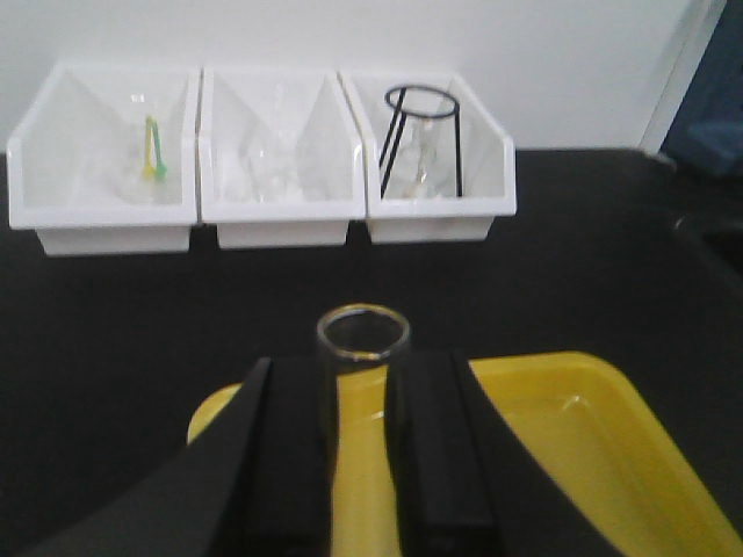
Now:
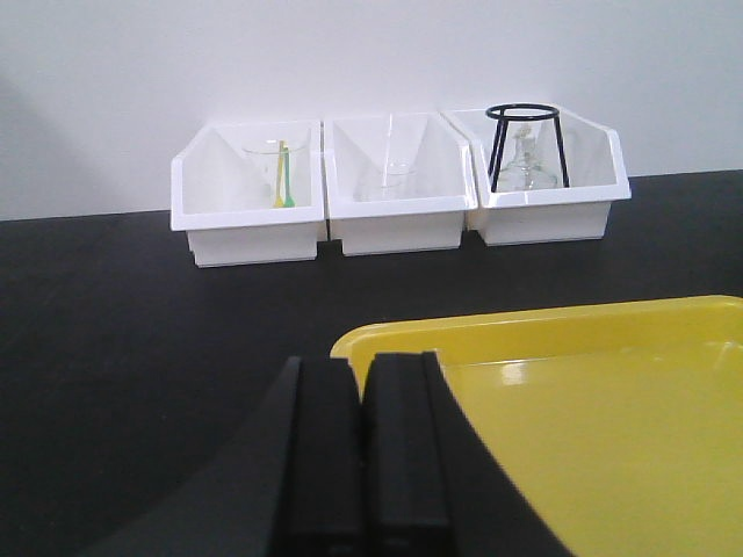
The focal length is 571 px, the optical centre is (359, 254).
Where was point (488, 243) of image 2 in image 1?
[374, 241]
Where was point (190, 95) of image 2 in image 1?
[36, 25]
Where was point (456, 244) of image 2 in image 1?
[342, 242]
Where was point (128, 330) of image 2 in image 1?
out of view
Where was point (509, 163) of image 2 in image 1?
[404, 148]
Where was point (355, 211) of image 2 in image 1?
[232, 214]
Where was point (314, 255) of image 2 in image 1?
[185, 249]
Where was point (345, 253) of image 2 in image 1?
[221, 246]
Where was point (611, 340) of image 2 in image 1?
hidden
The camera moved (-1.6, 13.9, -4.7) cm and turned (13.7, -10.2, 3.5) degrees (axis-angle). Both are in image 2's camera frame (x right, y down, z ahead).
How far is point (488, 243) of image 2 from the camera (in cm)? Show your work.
Same point in image 1: (374, 241)
Lens distortion: small
With the camera's turn undone = (374, 241) rotated by (-13.7, 10.2, -3.5) degrees = (483, 377)
Parallax in y = 377 - 243 = 134 px
Pixels from centre = 377 - 254 = 123 px
Depth = (focal length * move down - pixels from centre * move ahead) / parallax = (571 * 13.9 - 123 * (-4.7)) / 134 = (7936.9 - (-578.1)) / 134 = 8515 / 134 = 63.5 cm
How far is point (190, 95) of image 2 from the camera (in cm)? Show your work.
Same point in image 1: (36, 25)
Lens distortion: small
With the camera's turn undone = (36, 25) rotated by (-13.7, 10.2, -3.5) degrees = (166, 198)
Parallax in y = 198 - 95 = 103 px
Pixels from centre = 198 - 254 = -56 px
Depth = (focal length * move down - pixels from centre * move ahead) / parallax = (571 * 13.9 - (-56) * (-4.7)) / 103 = (7936.9 - 263.2) / 103 = 7673.7 / 103 = 74.5 cm
